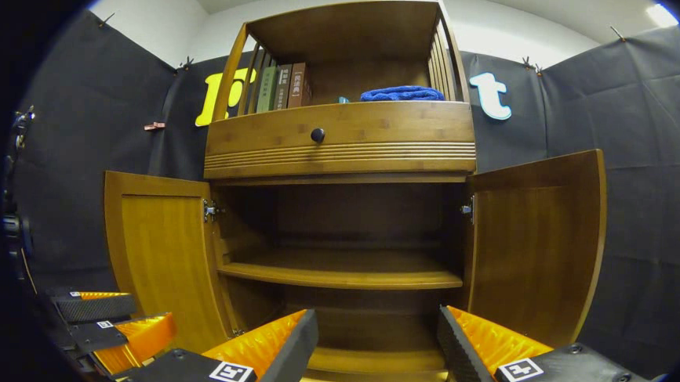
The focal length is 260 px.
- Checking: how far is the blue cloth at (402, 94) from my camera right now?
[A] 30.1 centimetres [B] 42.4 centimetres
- A
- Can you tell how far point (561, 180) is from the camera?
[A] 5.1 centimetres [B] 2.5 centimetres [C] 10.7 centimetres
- C
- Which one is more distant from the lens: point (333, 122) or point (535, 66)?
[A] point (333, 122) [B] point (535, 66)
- B
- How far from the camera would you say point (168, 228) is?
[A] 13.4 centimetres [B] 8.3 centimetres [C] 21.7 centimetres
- C
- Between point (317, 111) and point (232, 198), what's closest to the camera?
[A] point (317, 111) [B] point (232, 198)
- A
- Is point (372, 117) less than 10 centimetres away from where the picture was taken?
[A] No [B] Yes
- A
